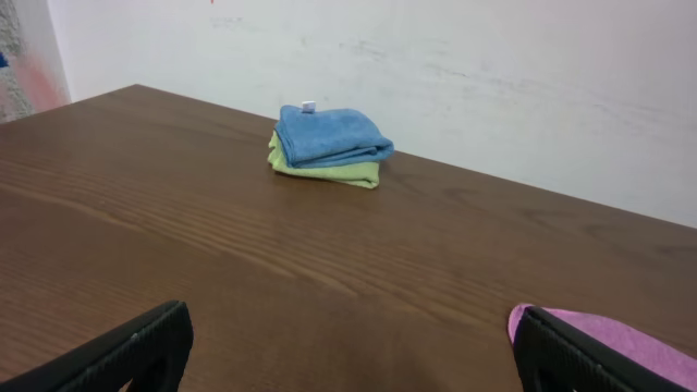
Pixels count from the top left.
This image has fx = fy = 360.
### How would the gripper need to translate, in its own coordinates, for its tips to touch the purple cloth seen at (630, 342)? Use mm.
right 264, down 198, forward 167

